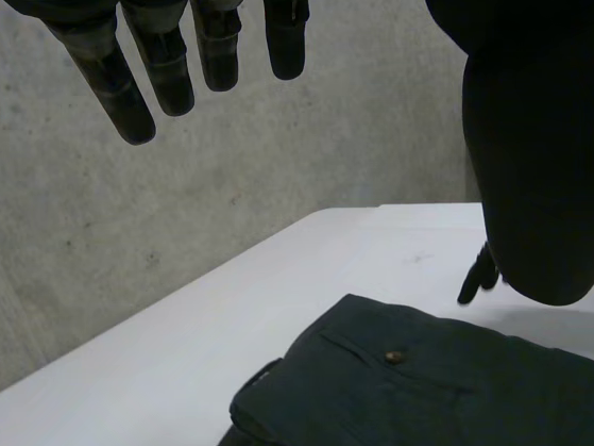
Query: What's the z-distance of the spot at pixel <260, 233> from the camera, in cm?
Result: I'd say 90.1 cm.
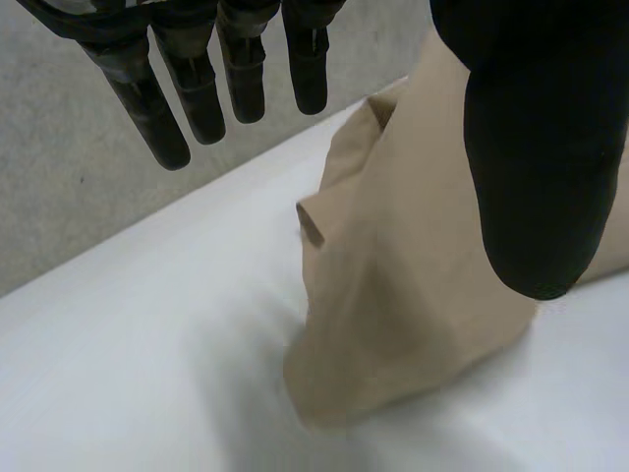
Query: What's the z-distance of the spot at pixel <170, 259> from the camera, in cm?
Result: I'd say 47.4 cm.
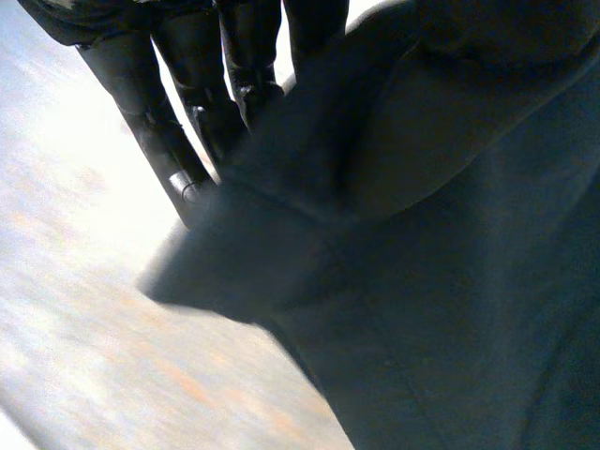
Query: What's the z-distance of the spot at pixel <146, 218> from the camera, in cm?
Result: I'd say 70.1 cm.
